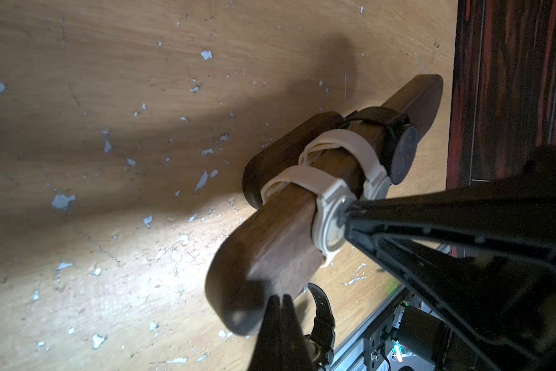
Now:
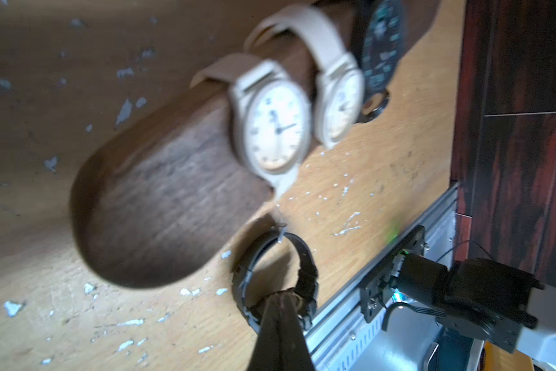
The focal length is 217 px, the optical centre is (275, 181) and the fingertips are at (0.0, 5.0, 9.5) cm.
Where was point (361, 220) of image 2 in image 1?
[367, 271]
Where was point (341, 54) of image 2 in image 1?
[379, 166]
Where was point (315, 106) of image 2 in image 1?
[359, 201]
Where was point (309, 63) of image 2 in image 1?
[356, 171]
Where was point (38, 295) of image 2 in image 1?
[117, 330]
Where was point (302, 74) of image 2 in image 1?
[349, 174]
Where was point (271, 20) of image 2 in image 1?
[328, 139]
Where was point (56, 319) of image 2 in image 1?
[125, 354]
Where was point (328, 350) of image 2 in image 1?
out of view
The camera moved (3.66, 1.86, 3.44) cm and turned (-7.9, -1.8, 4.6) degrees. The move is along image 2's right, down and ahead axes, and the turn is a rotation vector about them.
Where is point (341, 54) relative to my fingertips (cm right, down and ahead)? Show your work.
Same point in image 1: (379, 166)
Lens distortion: small, but non-square pixels can throw off triangulation
Depth ≈ 8.8 cm
Right of the camera ≈ 2.7 cm
Down from the camera ≈ -4.9 cm
From the fingertips = (right, down, depth) - fingertips = (2.7, -4.9, 8.8) - (0.0, 5.0, 9.5) = (2.7, -9.9, -0.7) cm
Between the fingers? no
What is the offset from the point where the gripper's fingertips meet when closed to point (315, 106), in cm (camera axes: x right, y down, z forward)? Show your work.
Same point in image 1: (359, 201)
Lens distortion: small, but non-square pixels can throw off triangulation
Depth ≈ 8.9 cm
Right of the camera ≈ 1.7 cm
Down from the camera ≈ -2.9 cm
From the fingertips = (right, down, depth) - fingertips = (1.7, -2.9, 8.9) - (0.0, 5.0, 9.5) = (1.7, -7.9, -0.6) cm
Between the fingers? no
